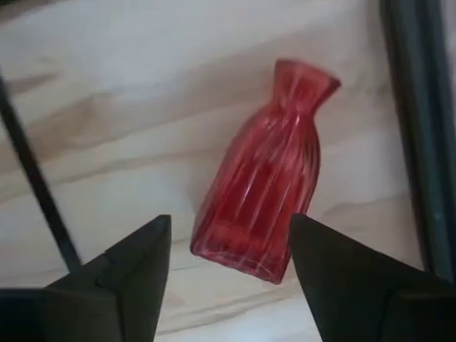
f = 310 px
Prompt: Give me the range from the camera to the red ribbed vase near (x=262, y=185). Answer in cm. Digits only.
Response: 16

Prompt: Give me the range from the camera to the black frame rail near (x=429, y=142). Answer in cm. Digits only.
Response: 17

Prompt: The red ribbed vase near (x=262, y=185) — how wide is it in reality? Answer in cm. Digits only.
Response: 5

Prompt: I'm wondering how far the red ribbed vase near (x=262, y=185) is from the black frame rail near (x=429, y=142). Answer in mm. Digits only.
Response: 103

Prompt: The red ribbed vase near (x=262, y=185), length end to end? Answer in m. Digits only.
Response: 0.11

